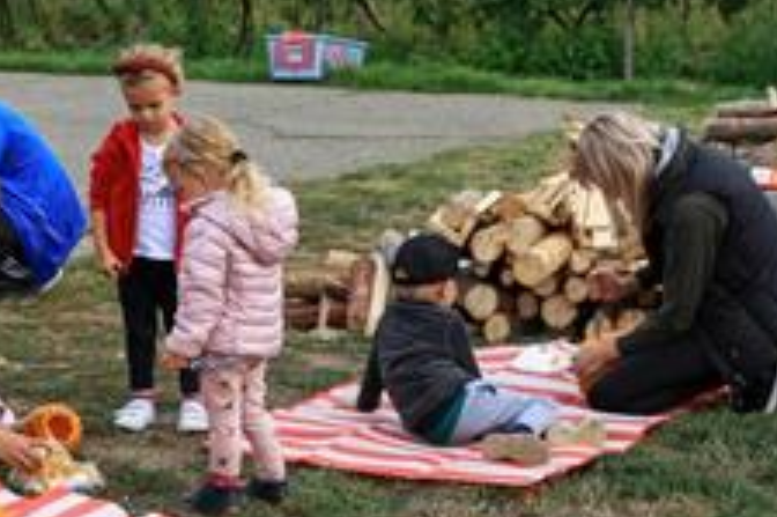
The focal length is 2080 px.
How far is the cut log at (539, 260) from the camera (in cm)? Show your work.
Opposite edges: (515, 280), (571, 240)
Real size ≈ 29.2 cm
Size in the image = √((571 - 515)² + (280 - 240)²) = 69 px
Depth = focal length × real size / size in the image = 2080 × 29.2 / 69 = 880.2 cm
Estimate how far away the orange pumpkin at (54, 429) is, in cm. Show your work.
Opposite edges: (19, 421), (81, 441)
Real size ≈ 21.5 cm
Size in the image = √((81 - 19)² + (441 - 421)²) = 65 px
Depth = focal length × real size / size in the image = 2080 × 21.5 / 65 = 688.0 cm
